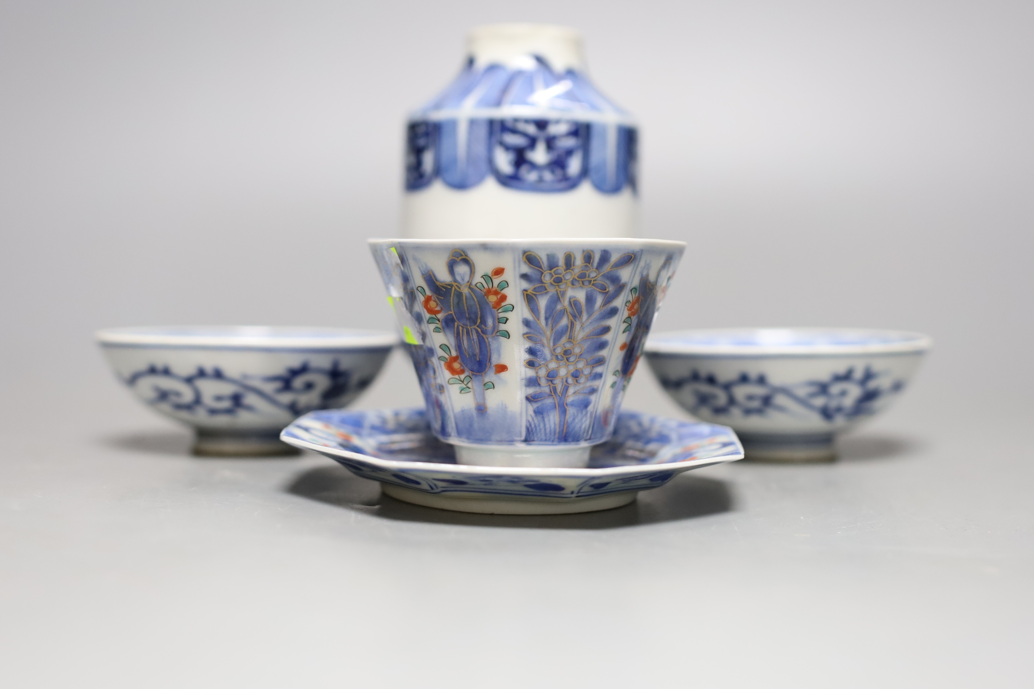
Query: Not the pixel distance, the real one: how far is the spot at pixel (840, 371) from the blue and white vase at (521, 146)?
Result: The spot at pixel (840, 371) and the blue and white vase at (521, 146) are 13.5 cm apart.
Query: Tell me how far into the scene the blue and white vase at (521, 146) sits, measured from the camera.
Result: The depth of the blue and white vase at (521, 146) is 61.4 cm.
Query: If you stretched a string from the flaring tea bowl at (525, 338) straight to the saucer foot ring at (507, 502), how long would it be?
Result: The flaring tea bowl at (525, 338) and the saucer foot ring at (507, 502) sit about 4.6 cm from each other.
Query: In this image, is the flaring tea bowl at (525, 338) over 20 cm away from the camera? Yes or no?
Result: Yes
